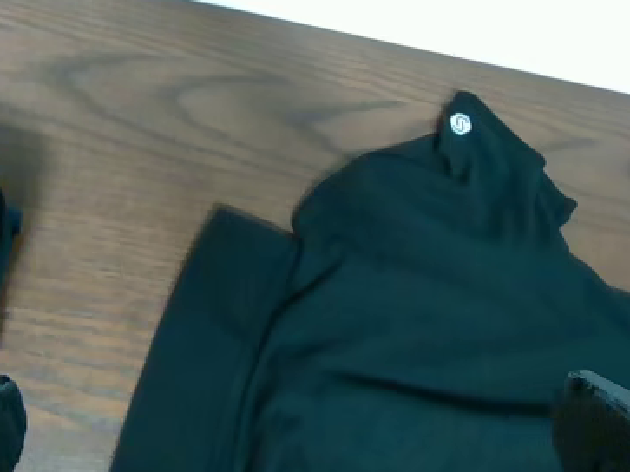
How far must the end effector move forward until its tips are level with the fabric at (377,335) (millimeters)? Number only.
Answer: 266
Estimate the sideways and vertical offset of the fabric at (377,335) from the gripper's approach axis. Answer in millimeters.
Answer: right 64, down 204
